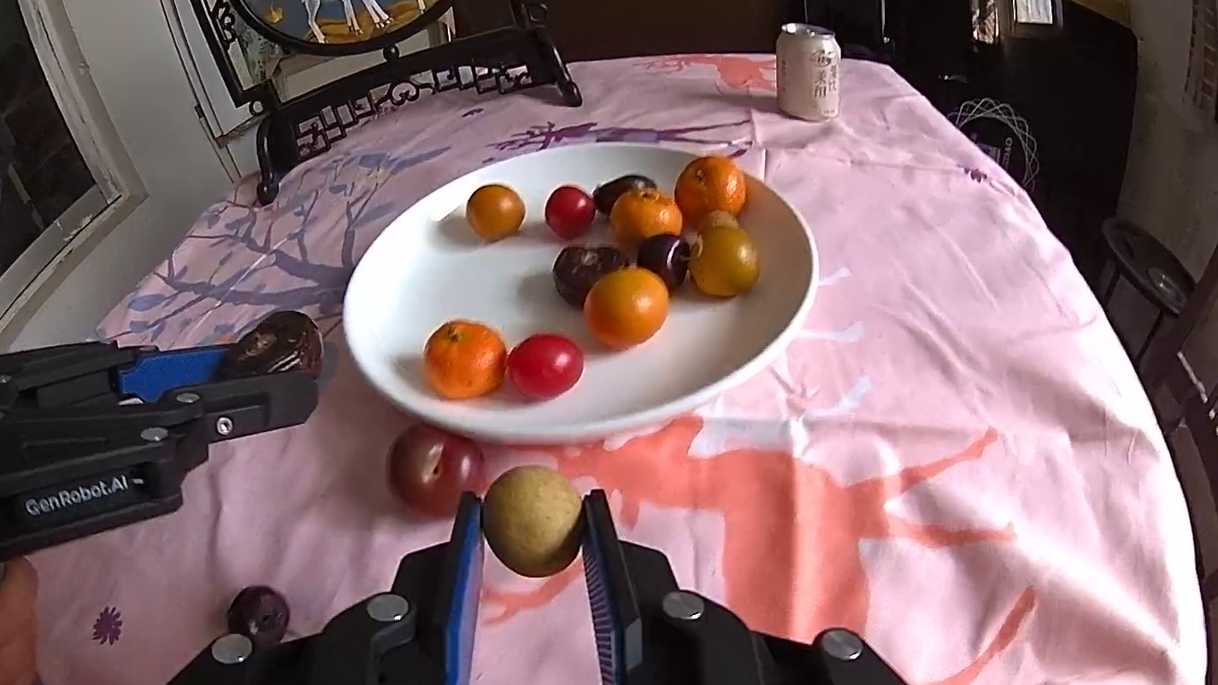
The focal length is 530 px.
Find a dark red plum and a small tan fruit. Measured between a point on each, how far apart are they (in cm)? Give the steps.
Dark red plum: at (432, 471), depth: about 19.7 cm
Small tan fruit: at (532, 519), depth: about 10.9 cm
Offset in the image plane: about 4.0 cm
Depth offset = 19.7 - 10.9 = 8.8 cm
Distance = sqrt(offset in the image plane^2 + depth offset^2) = sqrt(4.0^2 + 8.8^2) = 9.7 cm
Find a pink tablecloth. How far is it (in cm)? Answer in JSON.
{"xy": [928, 415], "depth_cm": 19.0}
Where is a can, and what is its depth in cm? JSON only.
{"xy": [808, 73], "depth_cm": 38.3}
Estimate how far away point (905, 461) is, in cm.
18.0
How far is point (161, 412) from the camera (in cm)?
10.5
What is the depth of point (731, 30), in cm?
93.9
